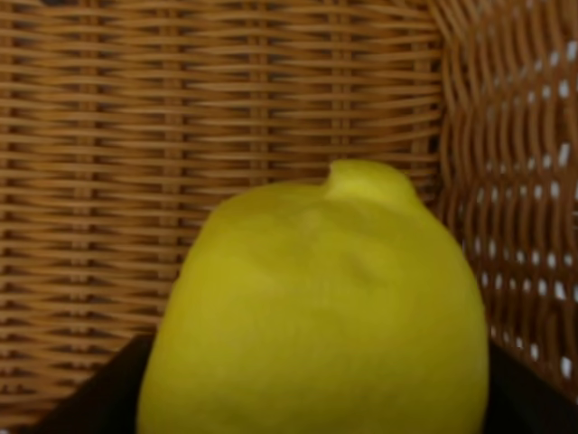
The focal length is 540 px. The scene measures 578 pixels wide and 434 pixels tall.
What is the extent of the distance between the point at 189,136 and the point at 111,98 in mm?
25

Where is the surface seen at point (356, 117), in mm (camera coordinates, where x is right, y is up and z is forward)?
(21, 31, 165)

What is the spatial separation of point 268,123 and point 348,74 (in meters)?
0.028

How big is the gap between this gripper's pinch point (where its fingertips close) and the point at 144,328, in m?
0.066

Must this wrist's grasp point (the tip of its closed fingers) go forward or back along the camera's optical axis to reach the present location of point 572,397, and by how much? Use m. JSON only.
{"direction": "back", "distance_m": 0.026}

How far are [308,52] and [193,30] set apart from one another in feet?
0.114

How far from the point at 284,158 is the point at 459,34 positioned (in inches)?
2.44

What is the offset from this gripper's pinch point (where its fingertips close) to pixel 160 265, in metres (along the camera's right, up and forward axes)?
(-0.043, 0.017, 0.045)

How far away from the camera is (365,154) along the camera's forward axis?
6.51 inches

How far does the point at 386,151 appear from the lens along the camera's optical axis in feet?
0.546

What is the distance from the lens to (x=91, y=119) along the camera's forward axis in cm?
16.3

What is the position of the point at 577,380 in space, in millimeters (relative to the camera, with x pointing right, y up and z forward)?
(49, -27, 92)

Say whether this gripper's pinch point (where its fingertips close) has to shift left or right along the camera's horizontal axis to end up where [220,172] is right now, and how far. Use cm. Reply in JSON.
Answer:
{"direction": "left", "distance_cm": 2.5}

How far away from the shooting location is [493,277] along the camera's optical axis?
15.4cm

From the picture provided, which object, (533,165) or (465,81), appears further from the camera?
(465,81)

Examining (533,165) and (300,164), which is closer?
(533,165)

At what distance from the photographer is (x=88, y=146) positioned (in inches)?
6.42

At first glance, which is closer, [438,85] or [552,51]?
[552,51]

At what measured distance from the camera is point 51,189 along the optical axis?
16.4 cm

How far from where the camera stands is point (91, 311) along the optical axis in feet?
0.546

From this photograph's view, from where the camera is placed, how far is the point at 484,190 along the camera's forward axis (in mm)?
155

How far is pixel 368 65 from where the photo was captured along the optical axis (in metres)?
0.165

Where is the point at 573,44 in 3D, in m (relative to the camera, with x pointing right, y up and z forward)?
(0.065, 0.040, 0.126)

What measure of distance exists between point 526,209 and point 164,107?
10.5 centimetres
